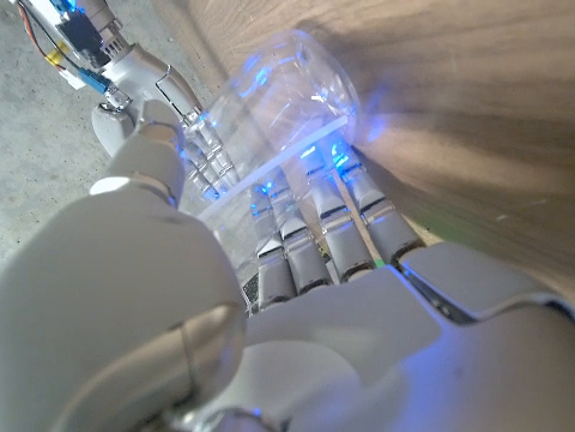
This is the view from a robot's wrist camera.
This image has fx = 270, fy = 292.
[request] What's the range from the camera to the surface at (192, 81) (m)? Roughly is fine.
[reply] 0.77
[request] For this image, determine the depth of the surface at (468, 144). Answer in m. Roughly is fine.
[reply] 0.09
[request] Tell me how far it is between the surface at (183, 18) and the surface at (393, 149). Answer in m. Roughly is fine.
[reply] 0.44
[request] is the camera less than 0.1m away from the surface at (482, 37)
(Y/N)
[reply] Y
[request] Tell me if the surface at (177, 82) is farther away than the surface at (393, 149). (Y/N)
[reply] Y
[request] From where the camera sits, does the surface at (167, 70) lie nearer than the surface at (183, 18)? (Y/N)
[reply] Y
